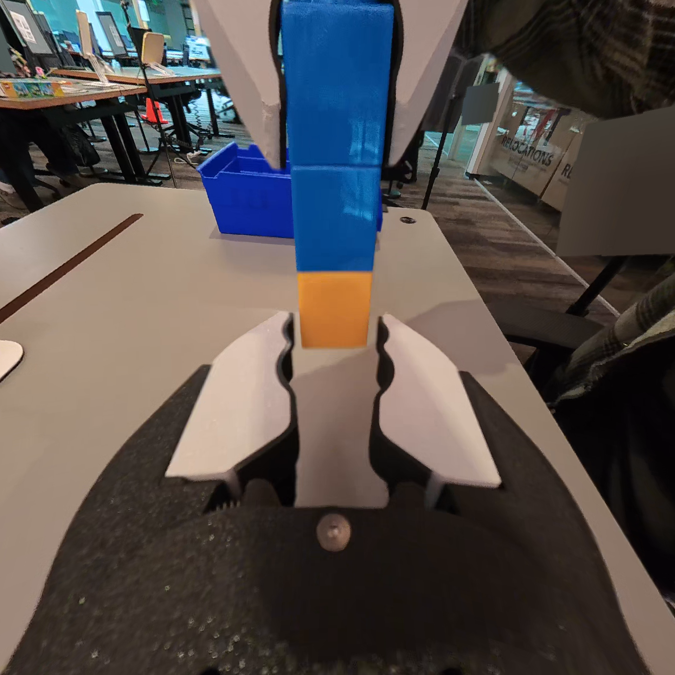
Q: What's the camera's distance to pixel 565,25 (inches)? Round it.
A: around 8 in
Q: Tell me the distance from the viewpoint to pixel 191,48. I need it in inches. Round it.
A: around 185 in
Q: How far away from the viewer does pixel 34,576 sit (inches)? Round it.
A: around 7 in
